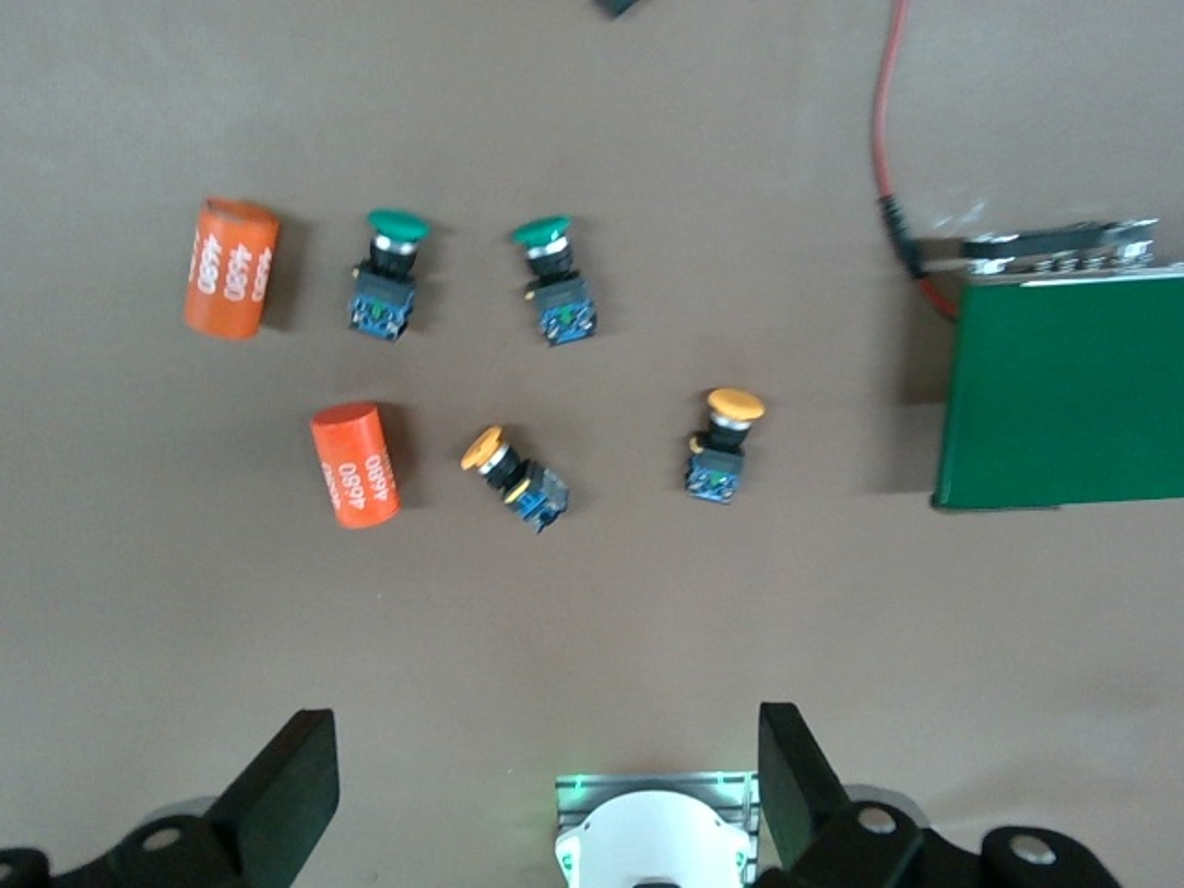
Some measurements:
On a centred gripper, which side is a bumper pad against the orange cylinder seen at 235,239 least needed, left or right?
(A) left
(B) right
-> B
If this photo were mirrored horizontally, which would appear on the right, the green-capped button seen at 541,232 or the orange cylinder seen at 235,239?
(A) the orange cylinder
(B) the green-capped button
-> A
